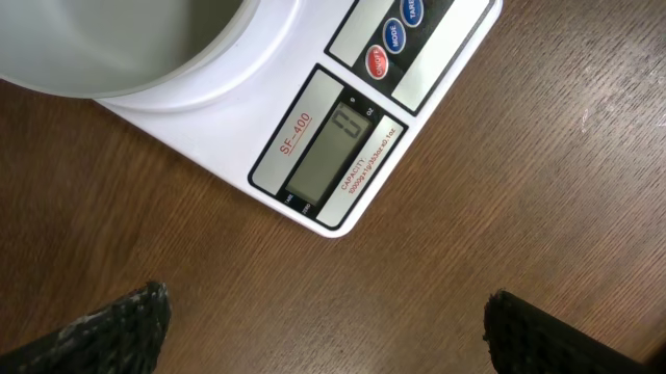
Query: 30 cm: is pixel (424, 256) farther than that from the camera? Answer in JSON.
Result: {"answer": false}
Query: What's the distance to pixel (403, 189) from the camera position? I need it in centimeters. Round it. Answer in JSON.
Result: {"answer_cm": 20}
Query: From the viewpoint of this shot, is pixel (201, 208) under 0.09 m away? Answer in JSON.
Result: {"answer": false}
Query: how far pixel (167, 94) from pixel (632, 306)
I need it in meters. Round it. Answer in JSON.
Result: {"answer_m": 0.29}
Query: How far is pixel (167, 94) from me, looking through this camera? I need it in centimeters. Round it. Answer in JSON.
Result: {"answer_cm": 15}
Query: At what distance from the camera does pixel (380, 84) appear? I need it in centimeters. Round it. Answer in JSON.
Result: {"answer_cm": 17}
